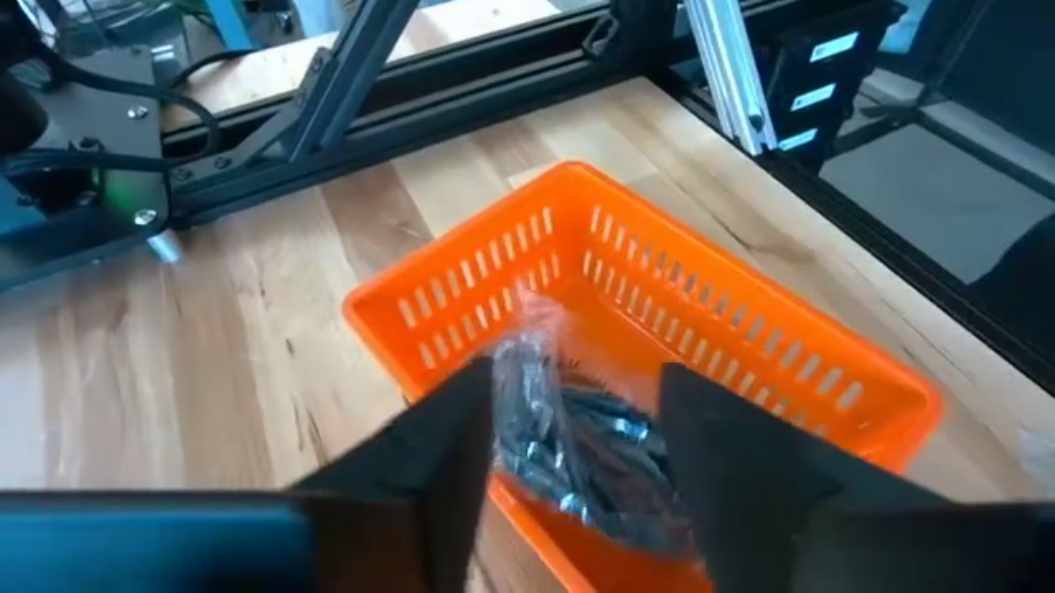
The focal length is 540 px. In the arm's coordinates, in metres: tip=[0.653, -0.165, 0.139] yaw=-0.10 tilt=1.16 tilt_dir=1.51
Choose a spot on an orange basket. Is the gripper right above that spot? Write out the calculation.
Orange basket: at (724, 330)
Where the gripper would land: (583, 494)
Gap right in the picture ≈ 0.053 m
Gap up in the picture ≈ 0.064 m
Picture right, in the arm's axes = (cos(yaw), sin(yaw)) = (cos(-0.10), sin(-0.10)) = (0.995, -0.100)
Picture up, in the arm's axes = (-sin(yaw), cos(yaw)) = (0.100, 0.995)
Move = gap right · picture right + gap up · picture up = 0.053 · (0.995, -0.100) + 0.064 · (0.100, 0.995) = (0.059, 0.058) m
New position = tip + move = (0.653, -0.165) + (0.059, 0.058) = (0.712, -0.107) m
Length of the move = √(0.059² + 0.058²) = 0.083 m
Lined up (within 0.02 m)? 0.083 ≥ 0.02, so no
